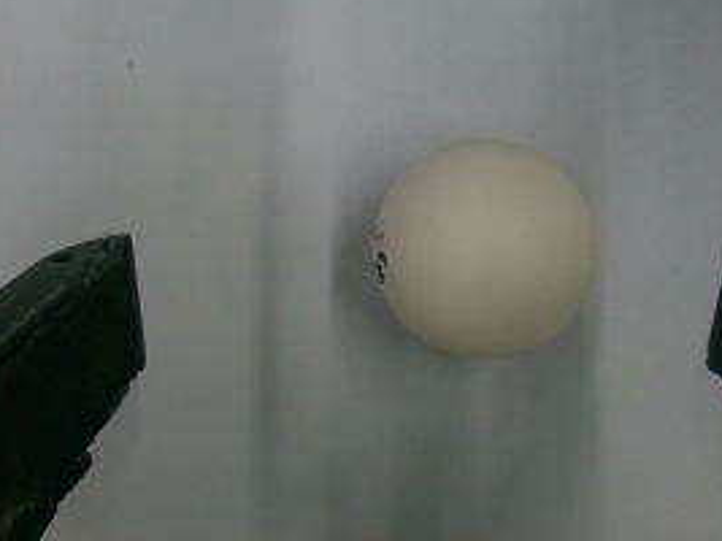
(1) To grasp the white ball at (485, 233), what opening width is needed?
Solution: 1.5in wide.
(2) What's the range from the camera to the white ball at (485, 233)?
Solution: 3.7in from the camera.
